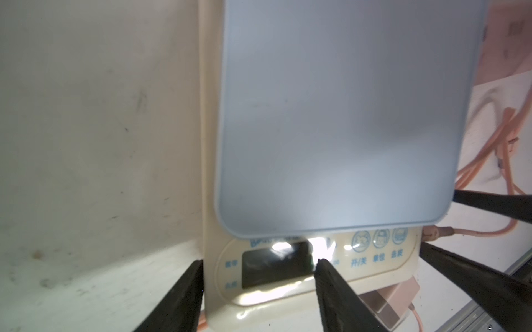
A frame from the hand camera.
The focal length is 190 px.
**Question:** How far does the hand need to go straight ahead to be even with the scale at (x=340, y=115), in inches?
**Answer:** roughly 0.5 inches

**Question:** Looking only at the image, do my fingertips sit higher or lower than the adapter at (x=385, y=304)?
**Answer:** higher

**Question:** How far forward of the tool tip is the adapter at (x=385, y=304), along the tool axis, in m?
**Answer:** roughly 0.022 metres

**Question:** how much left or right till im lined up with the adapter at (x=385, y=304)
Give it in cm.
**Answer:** right: 9.6 centimetres

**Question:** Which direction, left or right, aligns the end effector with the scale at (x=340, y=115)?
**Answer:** right

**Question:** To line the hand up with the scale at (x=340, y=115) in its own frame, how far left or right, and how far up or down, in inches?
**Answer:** right: 1.2 inches; up: 2.8 inches

